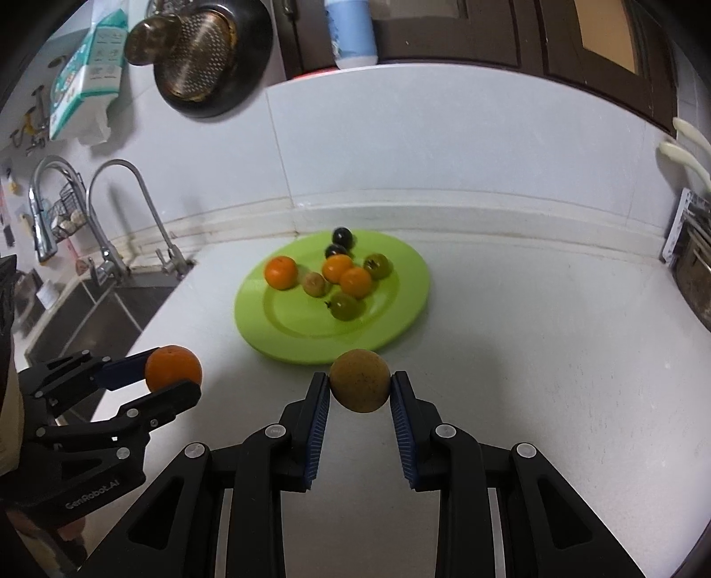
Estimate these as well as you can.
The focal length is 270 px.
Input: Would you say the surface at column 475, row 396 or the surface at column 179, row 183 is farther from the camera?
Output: The surface at column 179, row 183.
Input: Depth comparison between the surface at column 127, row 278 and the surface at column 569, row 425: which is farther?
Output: The surface at column 127, row 278.
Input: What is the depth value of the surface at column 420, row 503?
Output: About 14.3 cm.
